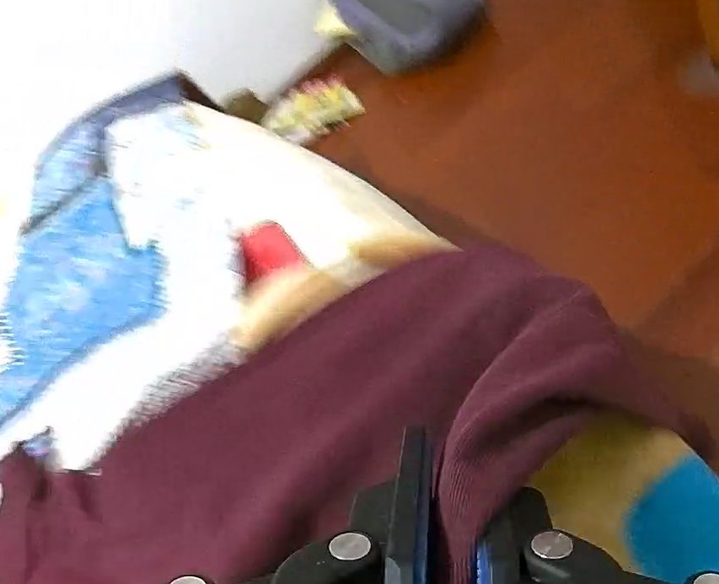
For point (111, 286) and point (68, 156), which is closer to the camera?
point (111, 286)

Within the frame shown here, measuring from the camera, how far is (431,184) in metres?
1.037

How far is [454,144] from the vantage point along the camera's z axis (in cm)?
105.5

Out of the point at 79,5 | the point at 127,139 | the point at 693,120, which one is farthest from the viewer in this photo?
the point at 79,5

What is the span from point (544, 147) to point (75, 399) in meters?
0.877

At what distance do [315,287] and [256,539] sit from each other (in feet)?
0.574

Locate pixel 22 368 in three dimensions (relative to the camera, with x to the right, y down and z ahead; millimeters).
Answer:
(-413, 84, 525)

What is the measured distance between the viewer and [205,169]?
55.3cm

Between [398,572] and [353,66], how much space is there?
1.561m

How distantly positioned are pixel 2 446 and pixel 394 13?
1.222 metres

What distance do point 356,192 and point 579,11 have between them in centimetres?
97.7

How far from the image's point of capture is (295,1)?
1307 mm

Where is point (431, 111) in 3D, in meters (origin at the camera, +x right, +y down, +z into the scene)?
(0.159, -0.422, 1.148)

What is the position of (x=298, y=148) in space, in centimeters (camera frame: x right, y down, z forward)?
(-7.3, -16.6, 58.5)

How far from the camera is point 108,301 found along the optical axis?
20.41 inches

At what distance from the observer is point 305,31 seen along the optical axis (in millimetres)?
1379

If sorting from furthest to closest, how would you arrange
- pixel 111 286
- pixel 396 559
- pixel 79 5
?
pixel 79 5 → pixel 111 286 → pixel 396 559

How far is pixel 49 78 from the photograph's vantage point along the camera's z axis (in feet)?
3.690

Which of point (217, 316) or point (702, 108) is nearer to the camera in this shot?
point (217, 316)

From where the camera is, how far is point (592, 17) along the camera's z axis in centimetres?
103.2

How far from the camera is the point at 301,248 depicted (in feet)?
1.427

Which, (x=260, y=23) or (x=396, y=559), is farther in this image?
(x=260, y=23)

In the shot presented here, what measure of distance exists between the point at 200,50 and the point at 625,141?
3.648 ft
